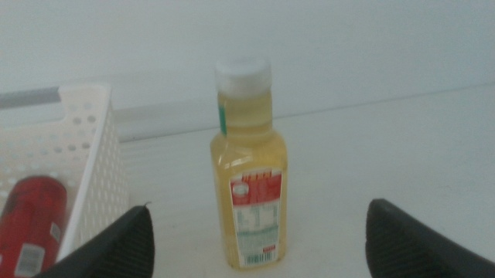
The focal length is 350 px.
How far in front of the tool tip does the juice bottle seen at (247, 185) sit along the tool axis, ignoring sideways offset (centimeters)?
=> Approximately 13.9 centimeters.
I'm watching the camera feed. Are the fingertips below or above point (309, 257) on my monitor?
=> The fingertips appear above point (309, 257) in the picture.
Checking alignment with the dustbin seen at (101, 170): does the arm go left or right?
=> Left, that's it.
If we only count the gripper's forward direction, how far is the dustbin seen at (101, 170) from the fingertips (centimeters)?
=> Roughly 15.4 centimeters ahead of the tips.
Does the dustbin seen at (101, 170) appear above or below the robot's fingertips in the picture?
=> The dustbin seen at (101, 170) appears above the robot's fingertips in the picture.
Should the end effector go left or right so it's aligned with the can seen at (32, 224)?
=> Left, judging by the image.
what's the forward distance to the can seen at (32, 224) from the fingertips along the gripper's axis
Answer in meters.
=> Around 0.173 meters to go.
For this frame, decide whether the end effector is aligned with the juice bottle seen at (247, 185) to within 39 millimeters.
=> No.
